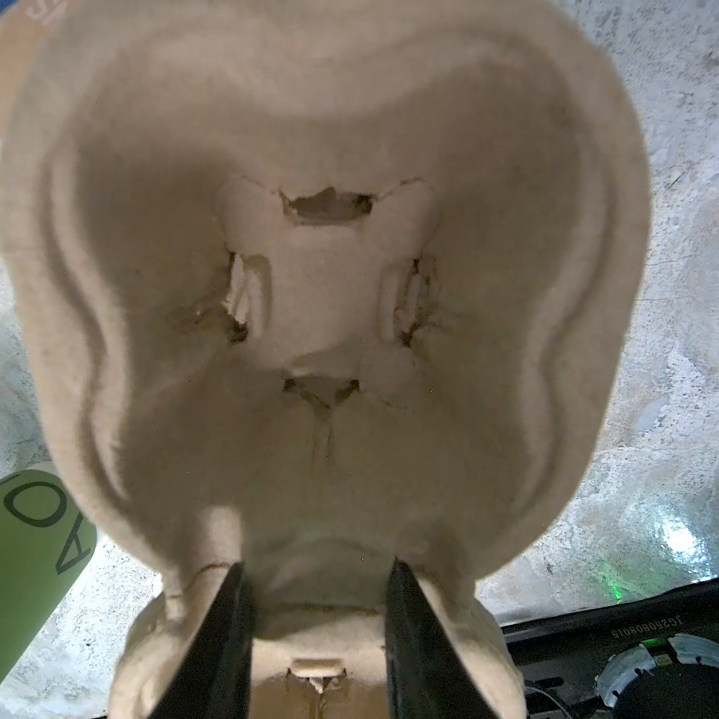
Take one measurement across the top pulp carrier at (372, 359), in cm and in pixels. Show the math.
Real size ≈ 10.5 cm
Edges: (29, 359), (619, 359)
Apparent size = 619 − 29 = 590 px
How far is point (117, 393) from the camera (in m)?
0.077
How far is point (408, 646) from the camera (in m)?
0.078
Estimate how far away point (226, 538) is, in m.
0.094
